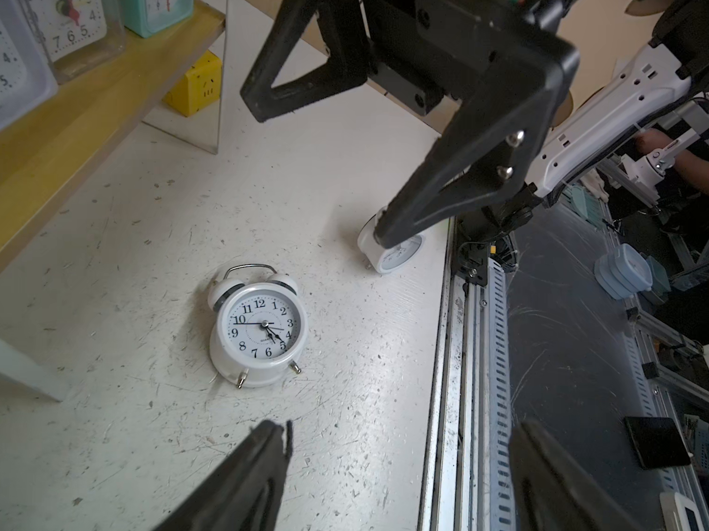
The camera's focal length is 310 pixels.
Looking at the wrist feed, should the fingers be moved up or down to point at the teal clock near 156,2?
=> up
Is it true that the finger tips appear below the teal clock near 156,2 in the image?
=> yes
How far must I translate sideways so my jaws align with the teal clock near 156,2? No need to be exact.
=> left: 175 mm
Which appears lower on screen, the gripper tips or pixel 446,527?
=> pixel 446,527
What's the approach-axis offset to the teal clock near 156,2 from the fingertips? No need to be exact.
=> approx. 217 mm
